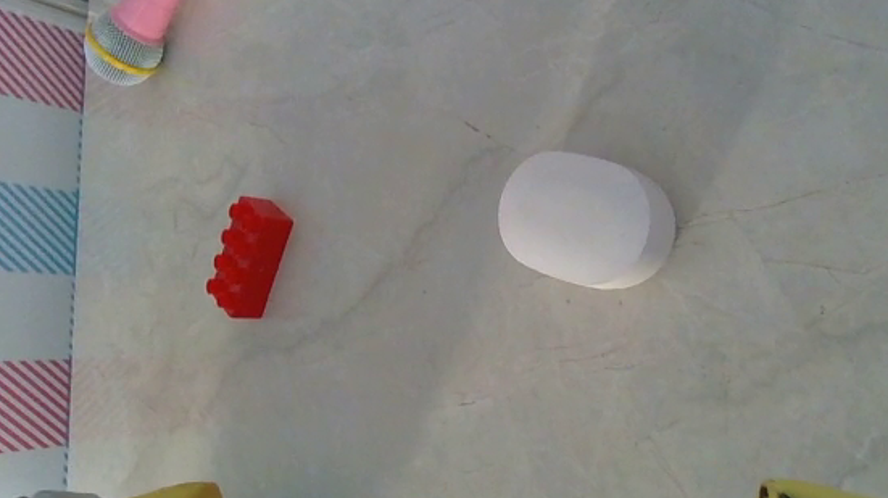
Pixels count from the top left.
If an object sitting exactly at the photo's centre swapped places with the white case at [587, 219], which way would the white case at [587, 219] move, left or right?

left

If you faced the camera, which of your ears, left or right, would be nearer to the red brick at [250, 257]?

right

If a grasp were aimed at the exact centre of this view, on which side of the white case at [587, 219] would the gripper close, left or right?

left

